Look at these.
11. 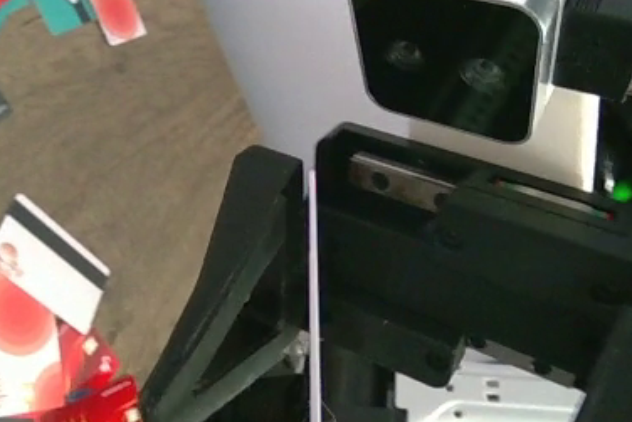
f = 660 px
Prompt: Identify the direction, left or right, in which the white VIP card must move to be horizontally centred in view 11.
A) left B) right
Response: B) right

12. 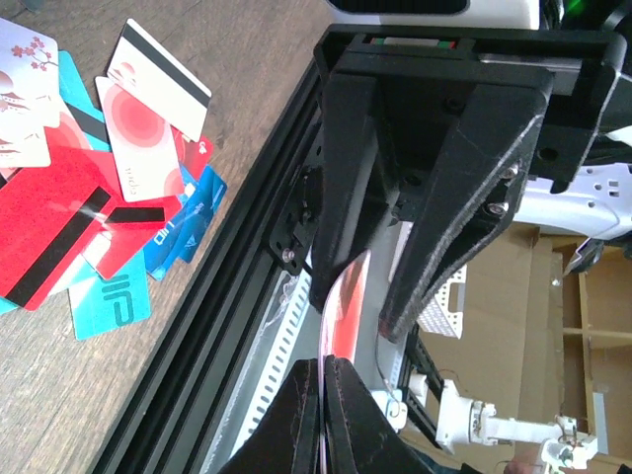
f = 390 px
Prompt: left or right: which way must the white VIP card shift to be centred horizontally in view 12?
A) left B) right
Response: B) right

